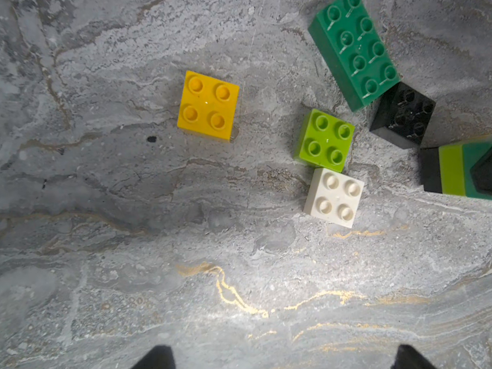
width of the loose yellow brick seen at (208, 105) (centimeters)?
3.2cm.
